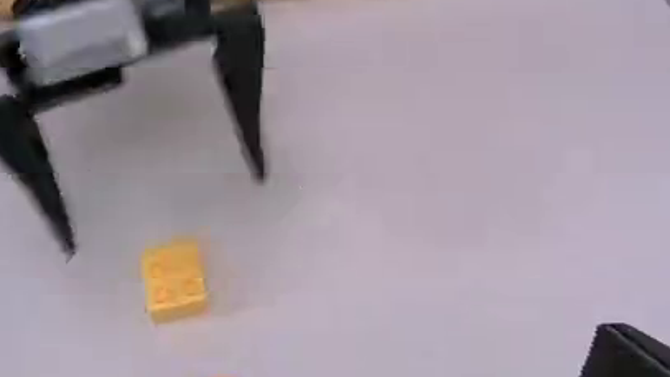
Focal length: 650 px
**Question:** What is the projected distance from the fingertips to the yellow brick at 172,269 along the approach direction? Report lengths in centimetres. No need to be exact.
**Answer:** Around 22 cm forward.

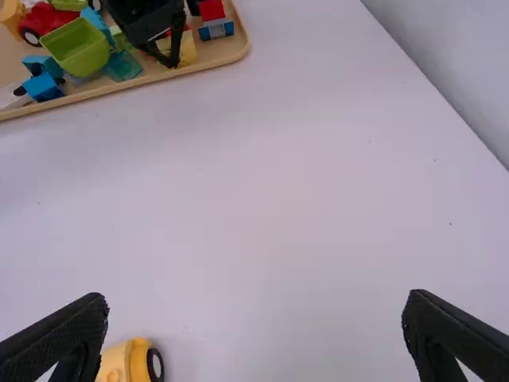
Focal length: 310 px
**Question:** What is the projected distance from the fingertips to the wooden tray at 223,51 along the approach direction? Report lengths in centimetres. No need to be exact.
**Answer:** Around 39 cm forward.

